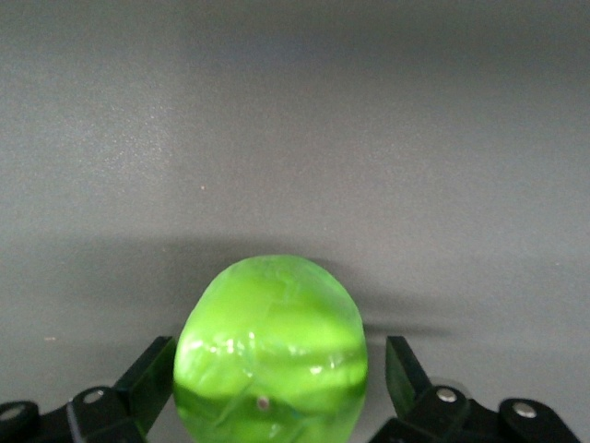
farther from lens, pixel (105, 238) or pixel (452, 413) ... pixel (105, 238)
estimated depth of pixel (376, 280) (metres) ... 0.173
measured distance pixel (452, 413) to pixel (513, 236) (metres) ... 0.107
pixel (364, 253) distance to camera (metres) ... 0.173
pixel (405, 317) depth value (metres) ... 0.174
